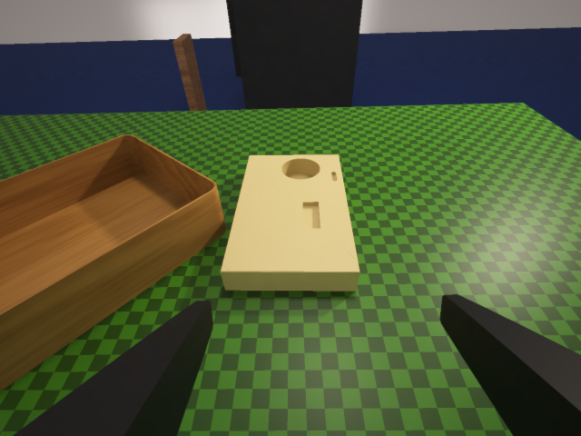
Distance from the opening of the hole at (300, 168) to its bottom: 1.8 centimetres
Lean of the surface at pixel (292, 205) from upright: 90 degrees
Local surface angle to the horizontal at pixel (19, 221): 90 degrees
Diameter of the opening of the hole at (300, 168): 3.7 centimetres
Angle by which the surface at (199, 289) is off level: 0 degrees
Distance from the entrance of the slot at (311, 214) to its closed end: 0.5 centimetres
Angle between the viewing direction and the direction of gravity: 48 degrees
